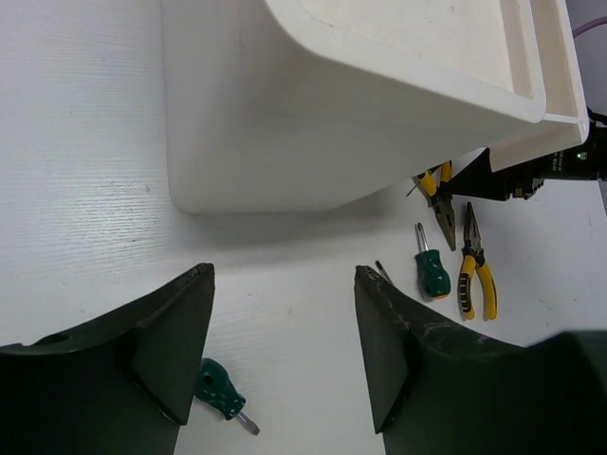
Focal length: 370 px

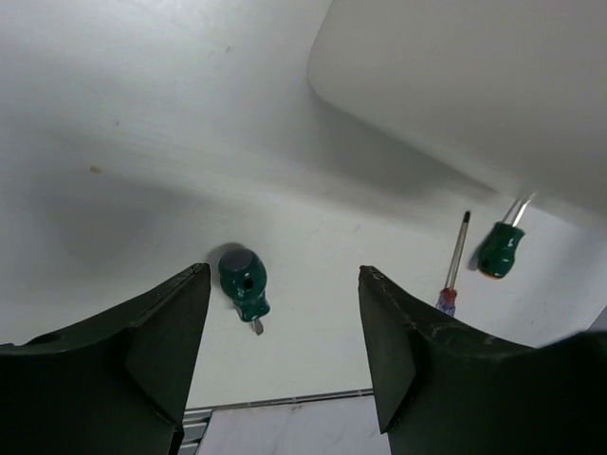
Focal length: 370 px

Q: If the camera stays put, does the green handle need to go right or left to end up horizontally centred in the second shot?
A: left
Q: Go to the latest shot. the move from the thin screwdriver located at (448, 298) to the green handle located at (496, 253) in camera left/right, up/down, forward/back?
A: right: 4 cm, up: 5 cm, back: 2 cm
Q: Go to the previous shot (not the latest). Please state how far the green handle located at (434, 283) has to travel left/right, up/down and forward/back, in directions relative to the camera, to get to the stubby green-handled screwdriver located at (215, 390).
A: left: 24 cm, down: 8 cm, back: 12 cm
